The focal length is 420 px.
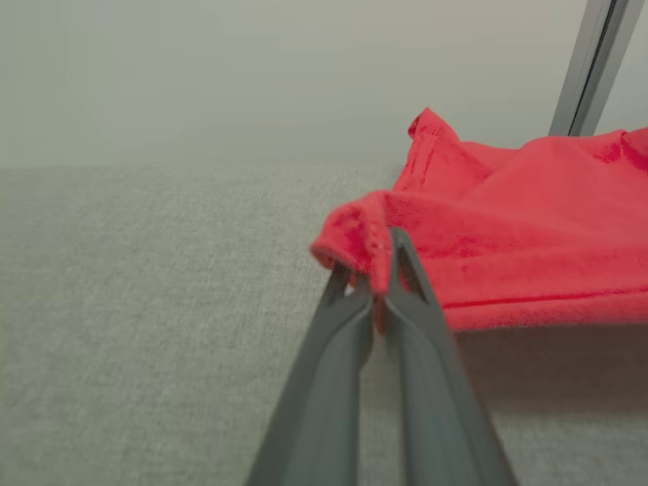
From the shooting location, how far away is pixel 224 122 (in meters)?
0.588

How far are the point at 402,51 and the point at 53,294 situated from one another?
44.1 cm

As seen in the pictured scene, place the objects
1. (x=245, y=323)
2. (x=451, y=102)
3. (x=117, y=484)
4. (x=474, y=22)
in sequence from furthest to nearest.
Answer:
1. (x=451, y=102)
2. (x=474, y=22)
3. (x=245, y=323)
4. (x=117, y=484)

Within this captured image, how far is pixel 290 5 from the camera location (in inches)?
18.59

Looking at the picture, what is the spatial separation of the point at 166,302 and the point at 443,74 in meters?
0.447

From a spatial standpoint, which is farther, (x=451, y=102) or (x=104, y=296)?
(x=451, y=102)

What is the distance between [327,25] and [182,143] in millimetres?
274

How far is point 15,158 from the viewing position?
2.222ft

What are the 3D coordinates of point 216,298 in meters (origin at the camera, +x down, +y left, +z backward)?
(0.024, 0.046, -0.191)

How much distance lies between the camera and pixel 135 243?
9.00 inches

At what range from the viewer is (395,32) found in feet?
1.556

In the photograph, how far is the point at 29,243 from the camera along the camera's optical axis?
0.774 ft

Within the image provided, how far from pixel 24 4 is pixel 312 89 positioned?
0.355 metres

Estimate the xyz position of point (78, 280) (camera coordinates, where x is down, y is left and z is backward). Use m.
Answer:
(0.017, 0.112, -0.209)

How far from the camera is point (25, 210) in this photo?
266mm

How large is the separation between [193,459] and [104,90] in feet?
1.891

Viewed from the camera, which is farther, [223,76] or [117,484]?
[223,76]

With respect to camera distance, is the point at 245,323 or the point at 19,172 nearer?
the point at 245,323

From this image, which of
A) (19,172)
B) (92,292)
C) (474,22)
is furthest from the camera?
(474,22)

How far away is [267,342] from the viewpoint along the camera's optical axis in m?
0.169

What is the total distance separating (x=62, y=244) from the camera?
0.233m

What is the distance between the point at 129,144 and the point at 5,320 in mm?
499

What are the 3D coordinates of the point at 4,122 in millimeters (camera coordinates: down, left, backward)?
(-173, 455, -638)
